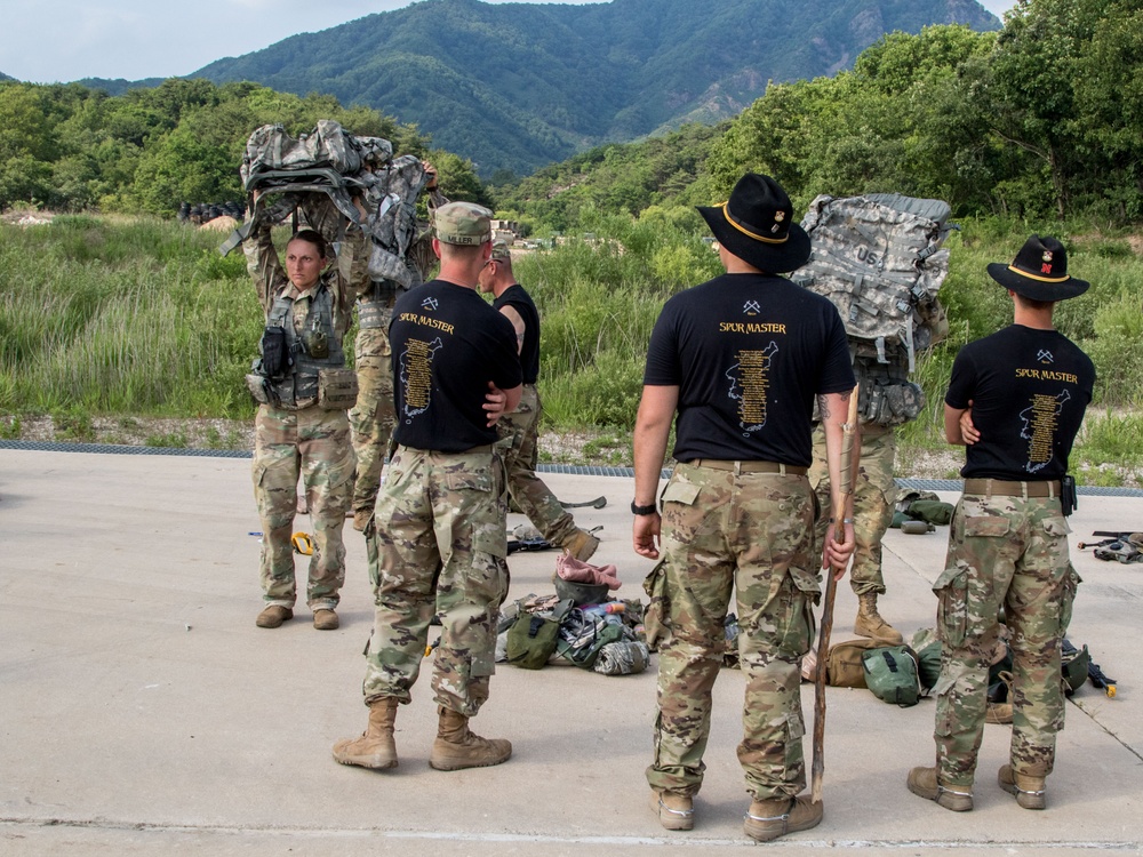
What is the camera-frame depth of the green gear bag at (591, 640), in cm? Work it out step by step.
Edge pixels: (557, 641), (638, 641)
Actual size across the view: about 39.0 cm
Size in the image = 638 - 557 = 81 px
Focal length: about 1120 px
Distance from the camera = focal length * actual size / size in the image = 1120 * 39.0 / 81 = 539.3 cm
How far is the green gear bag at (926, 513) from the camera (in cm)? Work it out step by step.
Edge pixels: (907, 507), (952, 517)
Actual size across the view: about 32.8 cm
Size in the image = sqrt((952 - 907)^2 + (517 - 507)^2) = 46 px
Distance from the camera = focal length * actual size / size in the image = 1120 * 32.8 / 46 = 798.6 cm
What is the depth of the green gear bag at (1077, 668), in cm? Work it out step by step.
Edge pixels: (1069, 641), (1066, 695)
Actual size across the view: about 24.8 cm
Size in the image = sqrt((1069 - 1066)^2 + (695 - 641)^2) = 54 px
Distance from the camera = focal length * actual size / size in the image = 1120 * 24.8 / 54 = 514.4 cm
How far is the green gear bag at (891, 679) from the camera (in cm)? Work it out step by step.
Edge pixels: (902, 645), (902, 707)
Actual size across the view: about 27.9 cm
Size in the image = 707 - 645 = 62 px
Distance from the camera = focal length * actual size / size in the image = 1120 * 27.9 / 62 = 504.0 cm
